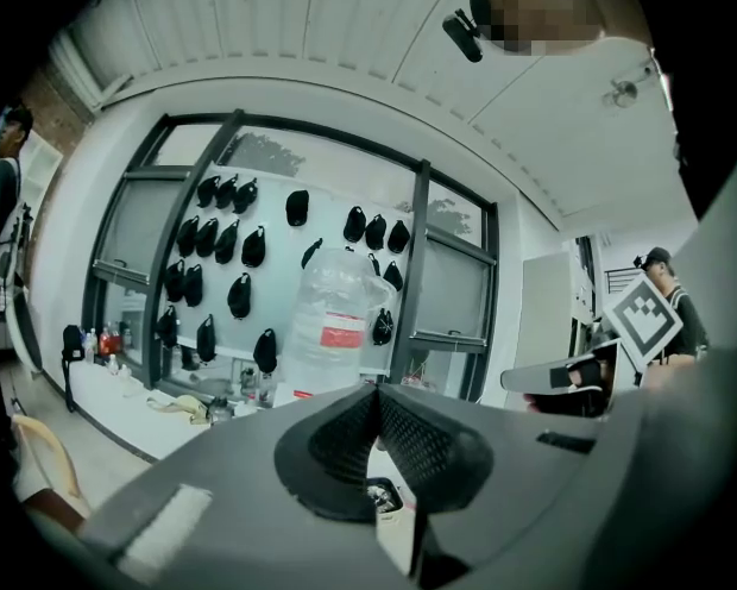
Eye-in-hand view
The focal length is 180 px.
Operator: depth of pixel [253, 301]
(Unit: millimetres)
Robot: 1003 mm
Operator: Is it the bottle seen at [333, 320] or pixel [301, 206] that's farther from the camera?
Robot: pixel [301, 206]
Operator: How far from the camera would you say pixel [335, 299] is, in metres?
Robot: 0.519 m
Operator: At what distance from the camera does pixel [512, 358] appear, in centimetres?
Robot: 117.2 cm
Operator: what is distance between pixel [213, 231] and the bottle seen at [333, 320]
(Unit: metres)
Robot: 1.090 m
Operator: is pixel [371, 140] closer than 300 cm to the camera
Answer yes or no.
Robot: yes
